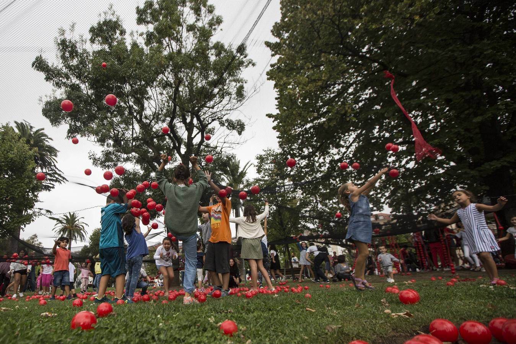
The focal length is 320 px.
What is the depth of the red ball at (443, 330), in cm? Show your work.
Opposite edges: (429, 330), (458, 330)
Physical size ≈ 20.8 cm
Apparent size = 458 − 429 = 29 px
Distance = focal length × physical size / apparent size = 320 × 20.8 / 29 = 229.5 cm
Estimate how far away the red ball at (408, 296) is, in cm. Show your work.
Opposite edges: (398, 296), (419, 296)
Physical size ≈ 24.5 cm
Apparent size = 419 − 398 = 21 px
Distance = focal length × physical size / apparent size = 320 × 24.5 / 21 = 373.3 cm
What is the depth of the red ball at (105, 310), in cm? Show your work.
Opposite edges: (96, 309), (113, 309)
Physical size ≈ 16.7 cm
Apparent size = 113 − 96 = 17 px
Distance = focal length × physical size / apparent size = 320 × 16.7 / 17 = 314.4 cm
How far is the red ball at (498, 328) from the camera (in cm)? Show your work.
Opposite edges: (500, 317), (500, 341)
Physical size ≈ 17.3 cm
Apparent size = 341 − 317 = 24 px
Distance = focal length × physical size / apparent size = 320 × 17.3 / 24 = 230.7 cm
